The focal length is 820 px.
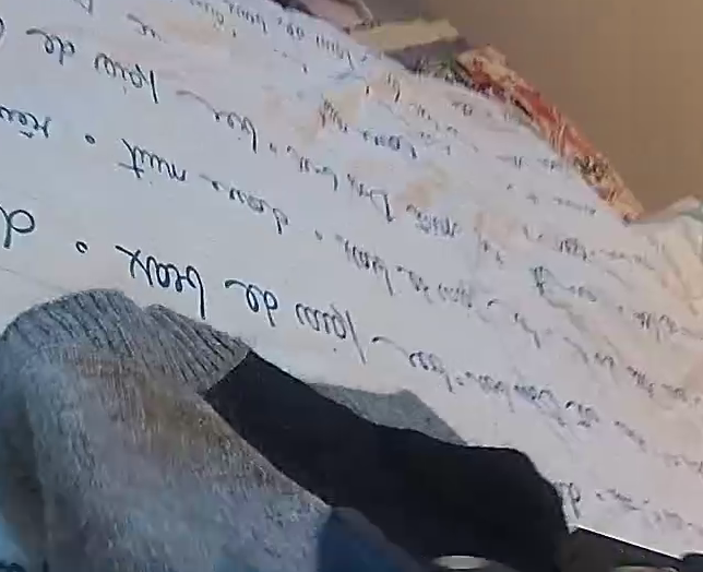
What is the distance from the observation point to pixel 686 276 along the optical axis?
84.5 centimetres

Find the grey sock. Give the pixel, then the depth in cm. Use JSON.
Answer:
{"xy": [147, 471], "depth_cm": 16.0}

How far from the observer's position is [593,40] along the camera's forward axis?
1.932m

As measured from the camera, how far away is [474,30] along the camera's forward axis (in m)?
1.982

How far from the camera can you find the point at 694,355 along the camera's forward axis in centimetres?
67.6

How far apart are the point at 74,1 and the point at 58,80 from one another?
8.1cm

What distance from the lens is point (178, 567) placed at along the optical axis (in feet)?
0.492

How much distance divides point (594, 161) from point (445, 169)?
0.865m

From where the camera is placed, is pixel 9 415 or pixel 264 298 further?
pixel 264 298

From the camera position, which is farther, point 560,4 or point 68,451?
point 560,4

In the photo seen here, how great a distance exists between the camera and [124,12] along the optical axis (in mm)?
401

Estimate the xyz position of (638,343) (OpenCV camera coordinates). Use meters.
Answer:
(0.232, 0.042, 0.624)

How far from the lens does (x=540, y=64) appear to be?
1.979 metres

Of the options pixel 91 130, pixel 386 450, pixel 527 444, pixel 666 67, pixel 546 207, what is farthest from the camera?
pixel 666 67

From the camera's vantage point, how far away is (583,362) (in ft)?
1.719

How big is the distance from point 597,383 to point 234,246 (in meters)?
0.299

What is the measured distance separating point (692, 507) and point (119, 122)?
44.0 centimetres

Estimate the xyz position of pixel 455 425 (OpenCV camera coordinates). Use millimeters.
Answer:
(46, 59, 350)
